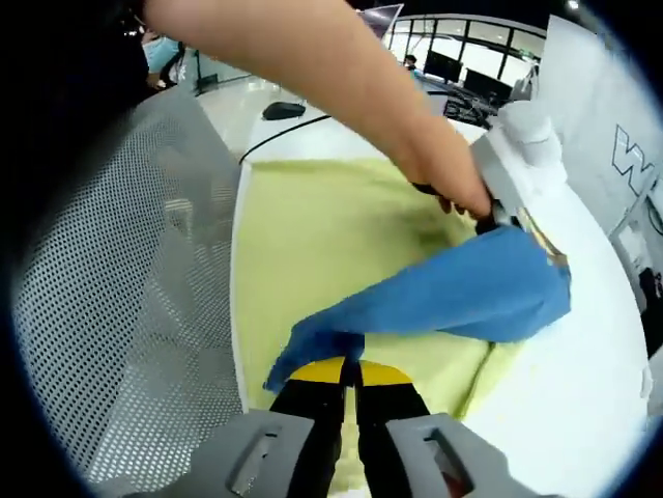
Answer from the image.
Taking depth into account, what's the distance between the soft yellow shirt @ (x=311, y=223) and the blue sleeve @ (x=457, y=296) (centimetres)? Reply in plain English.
A string stretched from the soft yellow shirt @ (x=311, y=223) to the blue sleeve @ (x=457, y=296) would measure 15.3 cm.
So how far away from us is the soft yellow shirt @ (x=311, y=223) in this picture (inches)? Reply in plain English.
From the viewpoint of this photo, the soft yellow shirt @ (x=311, y=223) is 8.5 in away.
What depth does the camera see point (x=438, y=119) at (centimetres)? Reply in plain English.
In this image, the depth of point (x=438, y=119) is roughly 11.6 cm.
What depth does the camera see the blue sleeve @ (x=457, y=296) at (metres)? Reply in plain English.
The distance between the lens and the blue sleeve @ (x=457, y=296) is 0.117 m.
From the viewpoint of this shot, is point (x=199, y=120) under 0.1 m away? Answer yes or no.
no
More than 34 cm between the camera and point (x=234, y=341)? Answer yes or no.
no
